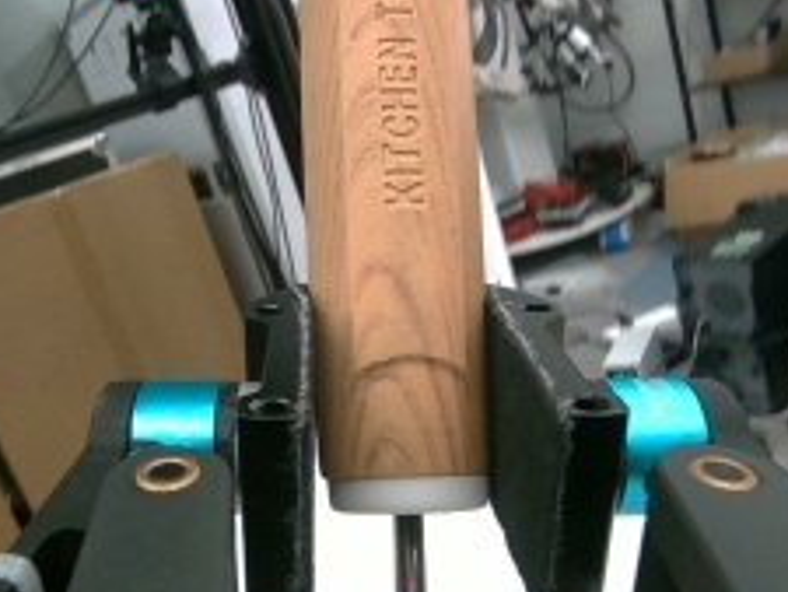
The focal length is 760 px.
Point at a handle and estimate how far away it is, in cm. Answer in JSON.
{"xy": [386, 68], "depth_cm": 9.9}
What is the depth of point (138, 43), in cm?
129.3
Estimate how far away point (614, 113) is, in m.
3.159
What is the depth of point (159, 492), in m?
0.064
